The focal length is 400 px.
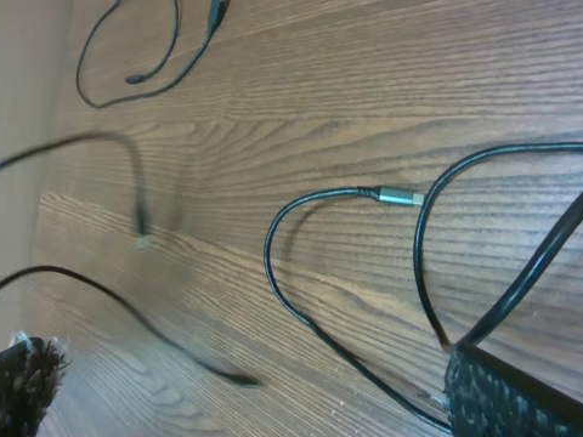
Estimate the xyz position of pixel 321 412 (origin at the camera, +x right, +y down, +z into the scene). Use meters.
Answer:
(0.021, 0.143, 0.293)

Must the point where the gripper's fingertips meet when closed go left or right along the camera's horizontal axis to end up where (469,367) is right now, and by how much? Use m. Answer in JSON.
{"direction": "right", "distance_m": 0.047}

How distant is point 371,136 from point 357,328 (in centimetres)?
13.8

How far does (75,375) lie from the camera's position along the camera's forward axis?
0.550 m

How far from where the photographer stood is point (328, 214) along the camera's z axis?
309 mm

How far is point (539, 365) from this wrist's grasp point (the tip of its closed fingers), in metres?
0.189

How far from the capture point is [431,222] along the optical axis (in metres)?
0.259

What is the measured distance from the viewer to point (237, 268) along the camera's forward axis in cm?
36.4

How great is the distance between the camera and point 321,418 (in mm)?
293

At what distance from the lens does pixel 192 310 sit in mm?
399

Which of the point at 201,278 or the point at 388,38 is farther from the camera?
the point at 201,278

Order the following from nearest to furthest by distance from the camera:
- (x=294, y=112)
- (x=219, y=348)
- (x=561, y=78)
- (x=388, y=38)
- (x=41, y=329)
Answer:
(x=561, y=78), (x=388, y=38), (x=294, y=112), (x=219, y=348), (x=41, y=329)

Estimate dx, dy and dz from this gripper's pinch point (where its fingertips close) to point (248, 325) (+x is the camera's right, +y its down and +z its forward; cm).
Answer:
(-3.0, 6.1, 25.3)

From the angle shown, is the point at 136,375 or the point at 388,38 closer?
the point at 388,38

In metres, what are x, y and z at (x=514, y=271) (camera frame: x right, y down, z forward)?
(0.122, 0.029, 0.228)

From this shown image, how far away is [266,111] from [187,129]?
0.396ft

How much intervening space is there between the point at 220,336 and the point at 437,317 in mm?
203

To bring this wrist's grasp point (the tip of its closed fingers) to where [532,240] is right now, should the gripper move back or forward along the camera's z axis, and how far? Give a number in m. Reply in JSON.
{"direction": "forward", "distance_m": 0.130}

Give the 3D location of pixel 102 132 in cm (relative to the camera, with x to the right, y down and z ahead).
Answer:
(-28.9, -13.1, 57.7)

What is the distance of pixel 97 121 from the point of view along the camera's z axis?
591 mm

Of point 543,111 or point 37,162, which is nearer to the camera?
point 543,111

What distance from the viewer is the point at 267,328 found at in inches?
13.16

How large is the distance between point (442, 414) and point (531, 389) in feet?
0.641

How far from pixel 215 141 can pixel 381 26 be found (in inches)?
7.51

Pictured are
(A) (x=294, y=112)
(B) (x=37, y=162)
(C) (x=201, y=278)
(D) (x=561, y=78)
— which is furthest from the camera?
(B) (x=37, y=162)

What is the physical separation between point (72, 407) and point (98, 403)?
3.42 inches

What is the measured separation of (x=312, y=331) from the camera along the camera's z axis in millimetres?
306
